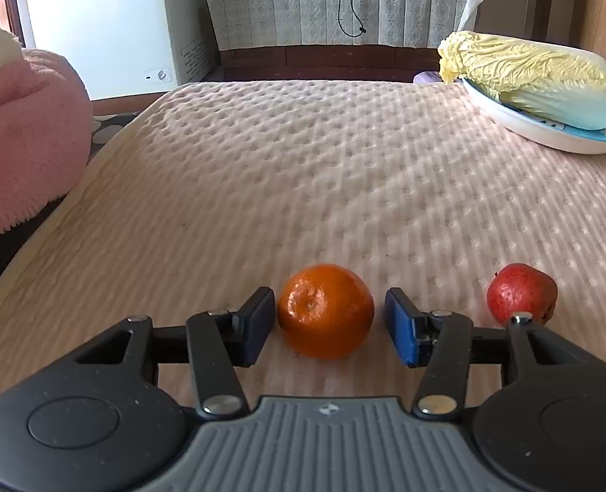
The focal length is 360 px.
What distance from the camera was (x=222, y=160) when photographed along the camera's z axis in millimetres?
271

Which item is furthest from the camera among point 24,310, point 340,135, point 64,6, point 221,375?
point 64,6

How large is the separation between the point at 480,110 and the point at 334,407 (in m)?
0.34

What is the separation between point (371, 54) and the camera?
4.706ft

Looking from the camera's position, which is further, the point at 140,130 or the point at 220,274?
the point at 140,130

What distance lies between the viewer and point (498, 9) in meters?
1.44

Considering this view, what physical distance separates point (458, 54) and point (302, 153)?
0.19 meters

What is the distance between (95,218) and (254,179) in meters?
0.12

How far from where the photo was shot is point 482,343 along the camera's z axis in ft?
0.30

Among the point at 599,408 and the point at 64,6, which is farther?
the point at 64,6

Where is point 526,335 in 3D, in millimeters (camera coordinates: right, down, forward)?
(59, 26, 83)

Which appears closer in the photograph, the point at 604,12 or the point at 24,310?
the point at 24,310

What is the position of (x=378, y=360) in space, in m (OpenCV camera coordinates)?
(0.032, 0.050, 0.151)

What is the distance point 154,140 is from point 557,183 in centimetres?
34.8

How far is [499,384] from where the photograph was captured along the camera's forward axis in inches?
5.22

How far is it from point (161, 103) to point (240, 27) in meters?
1.34

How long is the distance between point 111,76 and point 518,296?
5.871 feet

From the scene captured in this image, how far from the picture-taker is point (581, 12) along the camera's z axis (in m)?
1.96

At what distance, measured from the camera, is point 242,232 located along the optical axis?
213 mm

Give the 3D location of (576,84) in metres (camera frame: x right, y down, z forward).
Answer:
(0.256, -0.147, 0.245)

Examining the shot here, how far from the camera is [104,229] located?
8.63 inches

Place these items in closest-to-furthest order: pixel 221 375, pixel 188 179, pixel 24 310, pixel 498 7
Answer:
pixel 221 375
pixel 24 310
pixel 188 179
pixel 498 7

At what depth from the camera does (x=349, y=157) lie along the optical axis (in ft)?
0.88
